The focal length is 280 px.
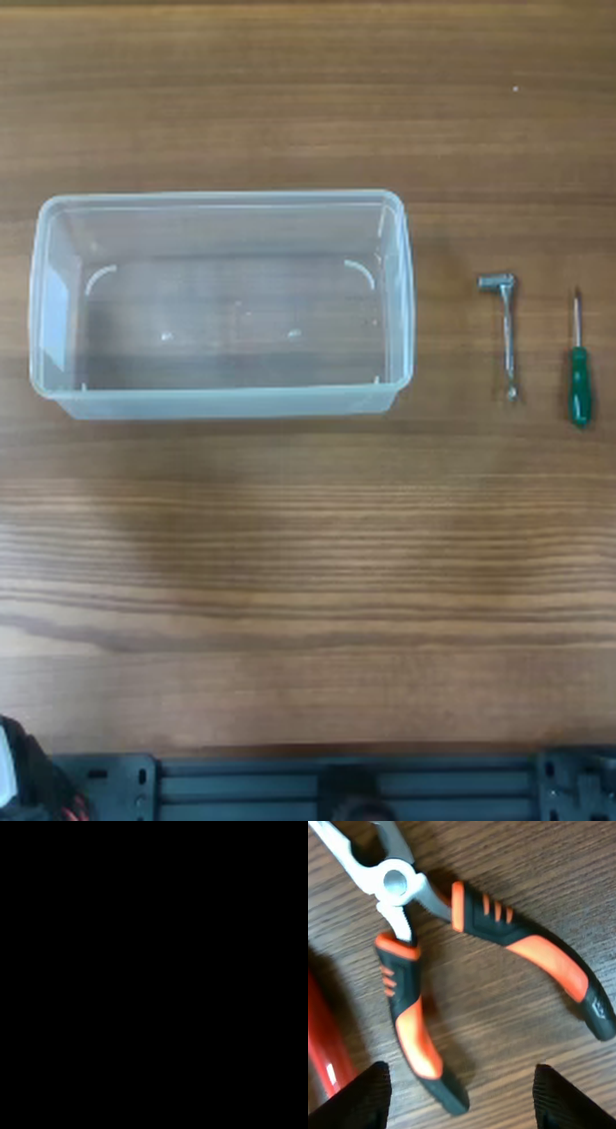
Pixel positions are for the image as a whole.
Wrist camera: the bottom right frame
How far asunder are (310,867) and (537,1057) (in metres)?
0.131

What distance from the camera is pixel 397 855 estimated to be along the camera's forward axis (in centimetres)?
9.4

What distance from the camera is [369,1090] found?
74mm

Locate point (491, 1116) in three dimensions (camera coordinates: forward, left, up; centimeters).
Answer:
(15.1, -1.6, -7.7)

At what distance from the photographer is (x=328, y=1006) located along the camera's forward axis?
128 mm

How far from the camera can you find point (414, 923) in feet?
0.379

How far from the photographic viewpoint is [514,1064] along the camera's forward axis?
139mm

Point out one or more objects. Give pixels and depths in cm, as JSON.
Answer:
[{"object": "orange-and-black pliers", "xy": [404, 981], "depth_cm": 10.7}]

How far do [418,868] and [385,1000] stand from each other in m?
0.059

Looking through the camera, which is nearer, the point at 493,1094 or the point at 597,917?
the point at 597,917

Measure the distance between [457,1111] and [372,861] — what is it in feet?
0.375

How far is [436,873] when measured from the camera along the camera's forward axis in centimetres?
10.9

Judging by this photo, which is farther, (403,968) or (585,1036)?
(585,1036)

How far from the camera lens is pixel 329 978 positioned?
12.3cm

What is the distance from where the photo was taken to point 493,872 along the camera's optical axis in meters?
0.109

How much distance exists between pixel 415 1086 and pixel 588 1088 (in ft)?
0.297

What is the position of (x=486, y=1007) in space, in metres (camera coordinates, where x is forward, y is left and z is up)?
(0.129, -0.011, -0.015)
